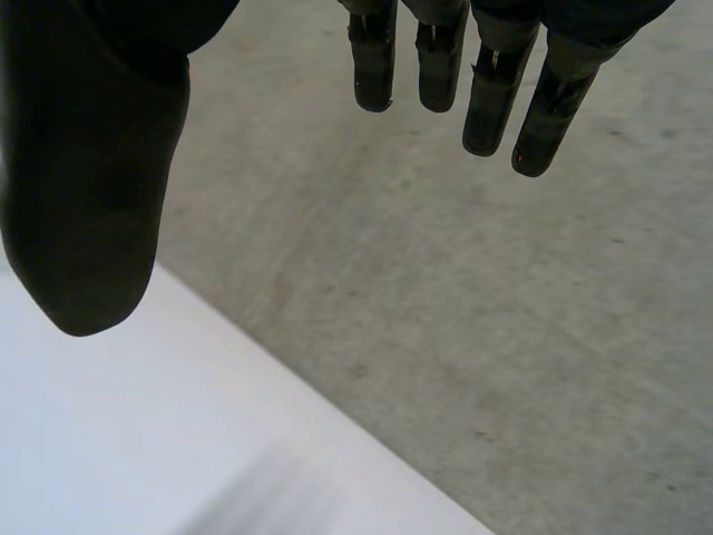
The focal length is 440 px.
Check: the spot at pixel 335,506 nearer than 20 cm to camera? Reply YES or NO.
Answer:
NO.
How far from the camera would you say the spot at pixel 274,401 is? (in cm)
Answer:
About 61.4 cm.
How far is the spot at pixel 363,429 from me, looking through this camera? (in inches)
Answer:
About 27.3 in.
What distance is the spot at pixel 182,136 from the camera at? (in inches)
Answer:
About 30.5 in.
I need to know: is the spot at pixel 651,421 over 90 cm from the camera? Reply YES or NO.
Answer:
NO.
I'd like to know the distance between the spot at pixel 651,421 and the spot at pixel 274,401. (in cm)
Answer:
About 51.5 cm.
